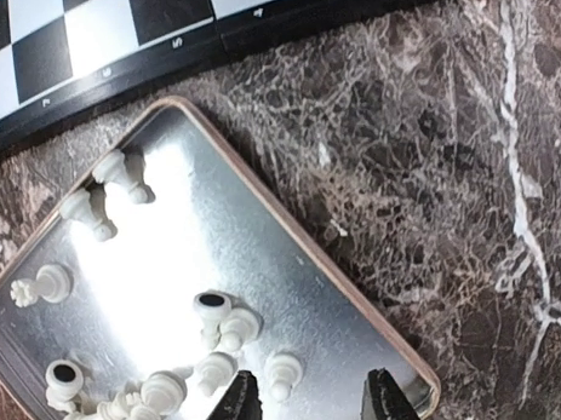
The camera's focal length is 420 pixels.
Let me check the distance from the surface at (484, 266) to the surface at (275, 402). [centimeters] Leave out the unit. 10.6
Find the distance between the surface at (365, 345) and the camera. [centimeters] Leave out the unit. 16.3
Estimate the distance between the camera and the surface at (169, 414). [centimeters] Leave out the unit. 16.6
Please tell me the depth of the surface at (408, 119) as seen from the camera. [centimeters] Leave out the unit. 15.7
What depth would a depth sensor at the camera report for the surface at (275, 402)? [centimeters] Leave out the unit. 16.8
Range to the surface at (98, 229)? [centimeters] Leave out the unit. 16.2
